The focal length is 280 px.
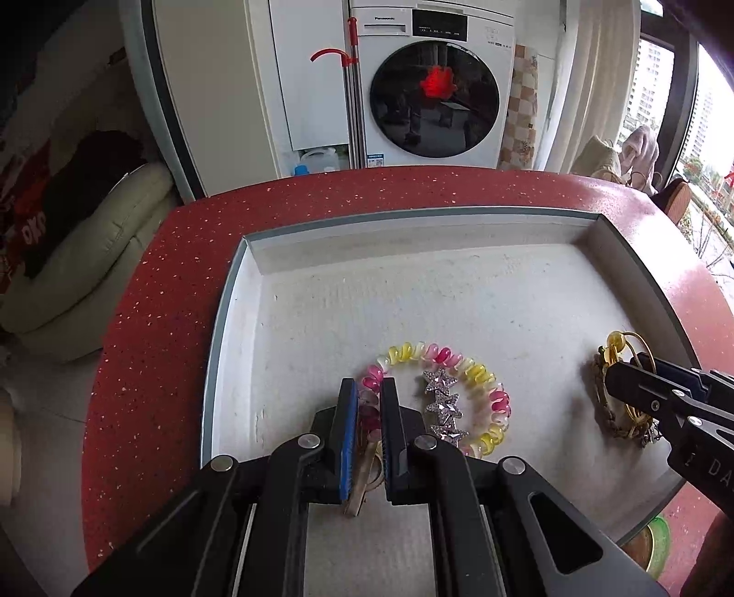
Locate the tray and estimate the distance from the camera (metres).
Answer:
(239, 285), 0.152 metres

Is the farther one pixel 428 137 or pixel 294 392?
pixel 428 137

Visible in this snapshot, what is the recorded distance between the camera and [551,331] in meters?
0.150

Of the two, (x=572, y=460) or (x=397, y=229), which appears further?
(x=397, y=229)

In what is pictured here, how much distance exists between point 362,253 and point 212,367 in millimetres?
119

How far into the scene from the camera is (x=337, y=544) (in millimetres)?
94

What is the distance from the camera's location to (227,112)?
0.544 metres

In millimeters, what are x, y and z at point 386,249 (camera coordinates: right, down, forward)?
(11, -44, 188)

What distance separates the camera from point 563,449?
108mm

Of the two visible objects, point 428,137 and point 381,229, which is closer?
point 381,229

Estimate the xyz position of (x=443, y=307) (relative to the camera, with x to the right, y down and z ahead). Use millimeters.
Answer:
(44, -4, 165)

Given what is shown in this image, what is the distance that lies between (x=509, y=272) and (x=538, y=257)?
0.037 metres

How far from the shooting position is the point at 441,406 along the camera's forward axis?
123mm

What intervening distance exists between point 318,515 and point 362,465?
0.032m

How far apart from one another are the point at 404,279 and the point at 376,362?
2.43 inches

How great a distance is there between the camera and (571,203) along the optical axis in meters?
0.247

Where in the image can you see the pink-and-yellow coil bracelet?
(441, 395)

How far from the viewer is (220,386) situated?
4.49 inches

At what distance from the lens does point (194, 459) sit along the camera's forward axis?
0.120m
